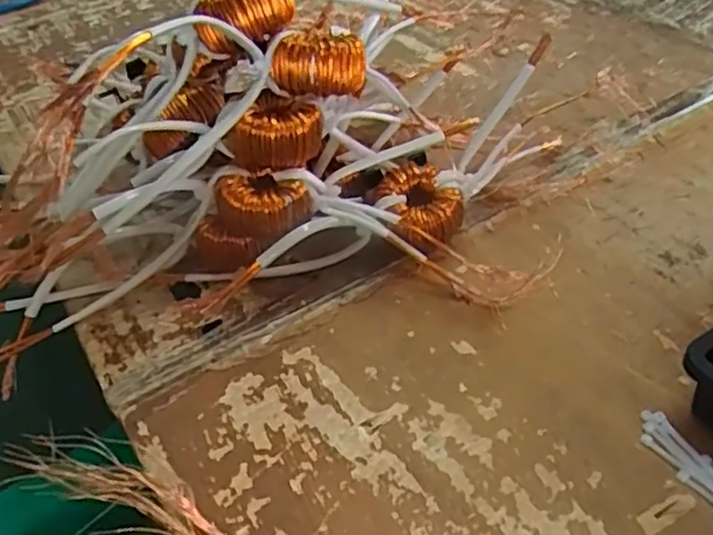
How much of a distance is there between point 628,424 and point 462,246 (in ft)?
0.727

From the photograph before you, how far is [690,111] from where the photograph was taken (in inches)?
29.64

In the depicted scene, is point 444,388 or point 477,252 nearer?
point 444,388

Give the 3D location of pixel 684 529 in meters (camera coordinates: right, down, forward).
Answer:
(0.204, 0.163, 0.421)

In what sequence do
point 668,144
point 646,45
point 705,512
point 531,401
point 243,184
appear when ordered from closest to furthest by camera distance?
point 705,512 → point 531,401 → point 243,184 → point 668,144 → point 646,45

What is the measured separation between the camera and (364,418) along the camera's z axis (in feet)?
1.640

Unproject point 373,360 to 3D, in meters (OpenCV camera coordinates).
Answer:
(0.013, 0.074, 0.536)

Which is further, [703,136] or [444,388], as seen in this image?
[703,136]

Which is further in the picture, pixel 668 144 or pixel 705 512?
pixel 668 144

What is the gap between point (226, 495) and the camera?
1.526 ft

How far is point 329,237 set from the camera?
0.638 meters

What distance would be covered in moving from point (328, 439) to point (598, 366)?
0.212m

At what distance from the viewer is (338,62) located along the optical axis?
0.546 metres

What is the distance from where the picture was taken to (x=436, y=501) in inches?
17.65

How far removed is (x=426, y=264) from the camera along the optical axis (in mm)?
602

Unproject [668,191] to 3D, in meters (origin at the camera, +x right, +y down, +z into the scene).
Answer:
(0.304, -0.074, 0.659)

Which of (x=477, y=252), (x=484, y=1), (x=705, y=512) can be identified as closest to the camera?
(x=705, y=512)

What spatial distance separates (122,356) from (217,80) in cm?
26.9

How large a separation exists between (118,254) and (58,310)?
79 millimetres

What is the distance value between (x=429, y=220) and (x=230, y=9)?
236 mm

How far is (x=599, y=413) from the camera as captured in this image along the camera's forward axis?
486 millimetres

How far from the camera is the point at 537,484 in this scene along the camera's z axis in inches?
17.77

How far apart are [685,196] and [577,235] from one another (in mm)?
127
